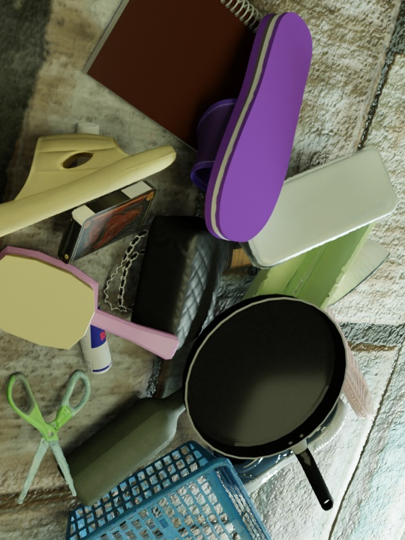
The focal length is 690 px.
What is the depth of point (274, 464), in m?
1.007
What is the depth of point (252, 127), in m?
0.750
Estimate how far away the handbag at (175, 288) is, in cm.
84.9
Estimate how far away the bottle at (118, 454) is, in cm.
90.8
